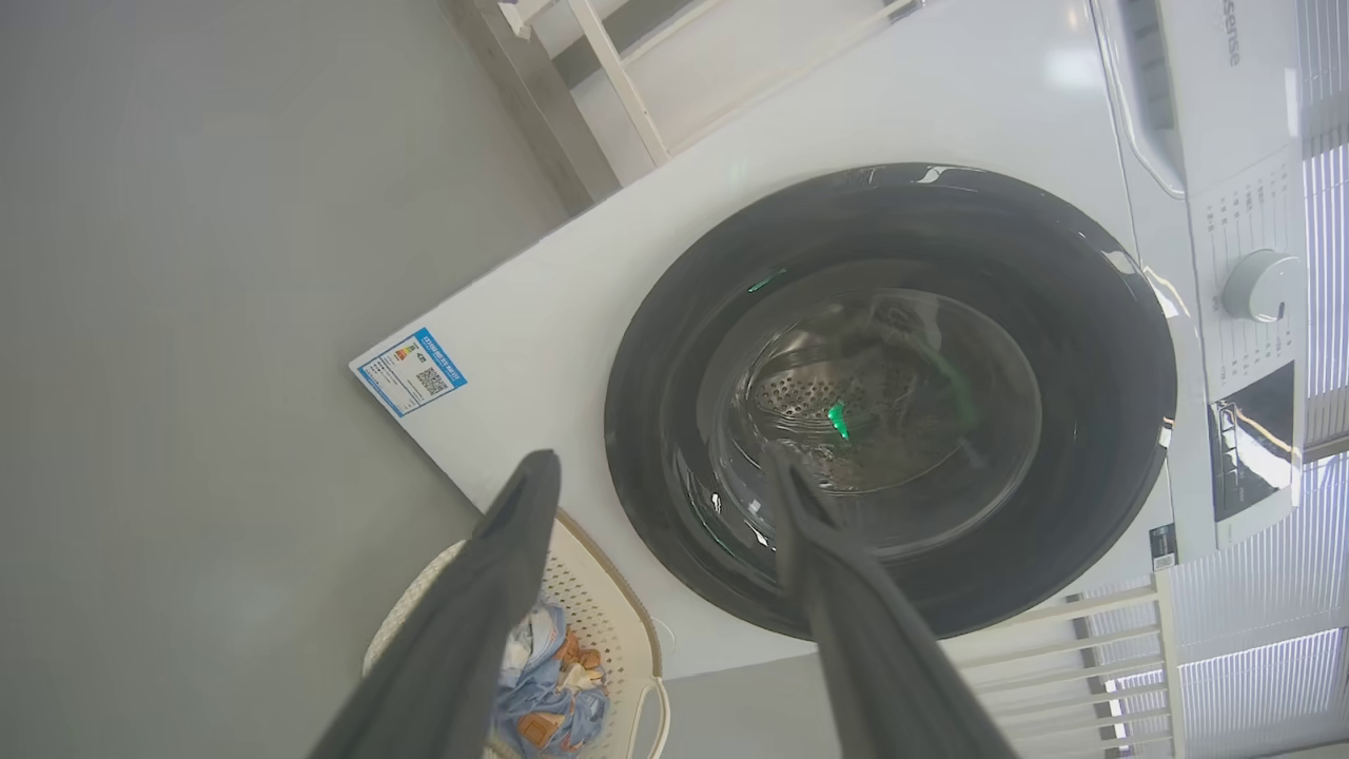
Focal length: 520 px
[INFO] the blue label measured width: 0.068 metres.
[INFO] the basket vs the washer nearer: The washer.
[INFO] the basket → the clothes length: 0.133 metres.
